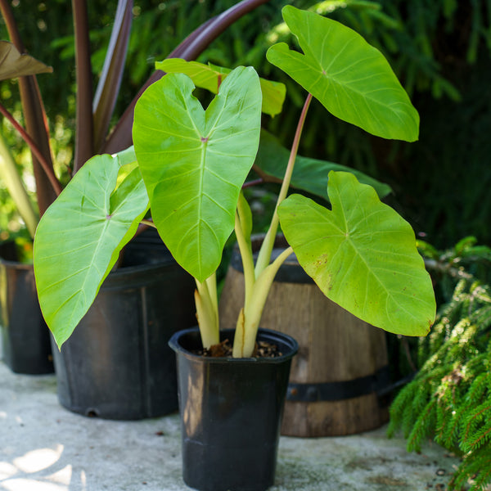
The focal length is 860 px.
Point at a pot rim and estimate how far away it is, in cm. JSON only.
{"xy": [227, 359], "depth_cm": 107.1}
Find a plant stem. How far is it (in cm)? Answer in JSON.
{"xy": [283, 195], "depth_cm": 111.9}
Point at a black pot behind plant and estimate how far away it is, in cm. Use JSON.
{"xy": [128, 338], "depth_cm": 130.1}
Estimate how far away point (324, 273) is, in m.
1.001
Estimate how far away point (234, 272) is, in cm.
132.5
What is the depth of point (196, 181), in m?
0.959
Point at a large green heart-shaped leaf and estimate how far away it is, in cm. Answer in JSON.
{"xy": [196, 162], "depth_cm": 97.0}
